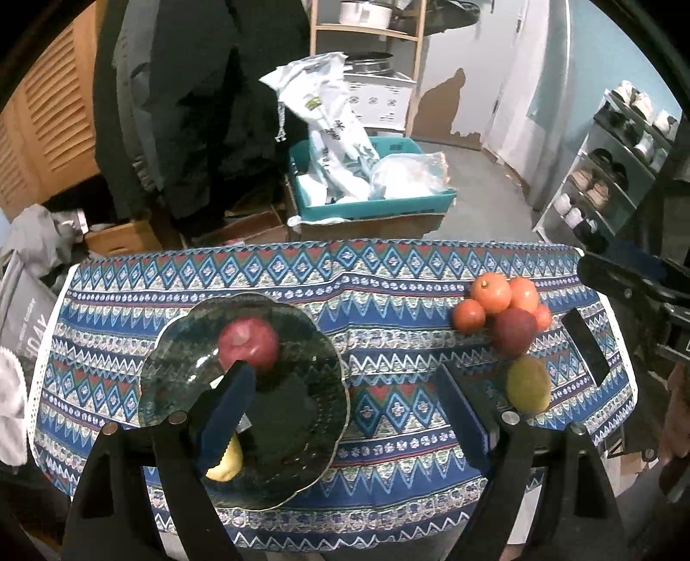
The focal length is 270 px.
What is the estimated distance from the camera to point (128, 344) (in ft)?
0.961

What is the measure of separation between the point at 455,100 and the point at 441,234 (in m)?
1.066

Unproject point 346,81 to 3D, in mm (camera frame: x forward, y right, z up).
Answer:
(525, 8, 538)

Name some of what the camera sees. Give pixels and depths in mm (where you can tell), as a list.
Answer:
- wooden shelf (345, 28)
- dark glass plate (301, 414)
- dark red apple (515, 332): 288 mm
- yellow-green mango (528, 383): 252 mm
- shoe rack (604, 181)
- patterned tablecloth (388, 327): 321 mm

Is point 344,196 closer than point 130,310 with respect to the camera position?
No

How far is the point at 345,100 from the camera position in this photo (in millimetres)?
502

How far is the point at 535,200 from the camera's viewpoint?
117.6cm

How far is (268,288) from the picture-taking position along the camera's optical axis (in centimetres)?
35.8

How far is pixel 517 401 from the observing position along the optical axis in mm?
260

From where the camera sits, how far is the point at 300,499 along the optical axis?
21.1cm

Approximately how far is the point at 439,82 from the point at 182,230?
158.5 cm

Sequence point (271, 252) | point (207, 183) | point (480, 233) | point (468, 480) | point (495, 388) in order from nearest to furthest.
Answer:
point (468, 480) < point (495, 388) < point (271, 252) < point (207, 183) < point (480, 233)

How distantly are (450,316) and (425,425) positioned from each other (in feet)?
0.530

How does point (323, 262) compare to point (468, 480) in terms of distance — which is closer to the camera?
point (468, 480)

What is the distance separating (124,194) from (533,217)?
5.798 feet

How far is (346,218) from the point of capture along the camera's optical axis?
0.515 metres

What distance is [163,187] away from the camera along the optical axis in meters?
0.435

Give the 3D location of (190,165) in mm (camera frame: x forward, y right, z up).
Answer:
(428, -309, 253)
